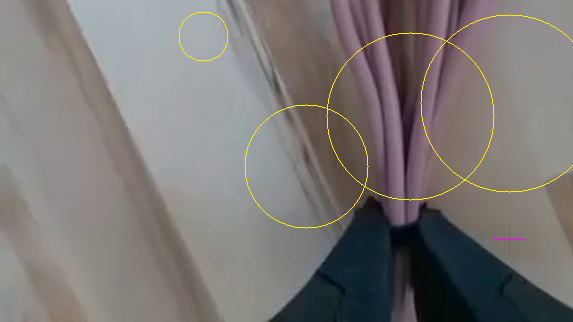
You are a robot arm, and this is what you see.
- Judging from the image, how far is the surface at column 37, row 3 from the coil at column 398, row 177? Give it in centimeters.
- 7cm
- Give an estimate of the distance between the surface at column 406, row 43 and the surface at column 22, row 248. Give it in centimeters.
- 9cm
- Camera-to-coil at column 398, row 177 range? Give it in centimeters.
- 9cm
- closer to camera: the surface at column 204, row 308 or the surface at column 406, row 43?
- the surface at column 406, row 43
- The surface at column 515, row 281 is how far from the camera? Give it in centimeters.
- 7cm
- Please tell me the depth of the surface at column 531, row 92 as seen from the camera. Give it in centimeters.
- 8cm
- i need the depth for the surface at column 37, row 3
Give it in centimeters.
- 10cm
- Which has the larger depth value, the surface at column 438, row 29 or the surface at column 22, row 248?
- the surface at column 22, row 248
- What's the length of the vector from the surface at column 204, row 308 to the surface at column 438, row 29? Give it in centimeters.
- 7cm
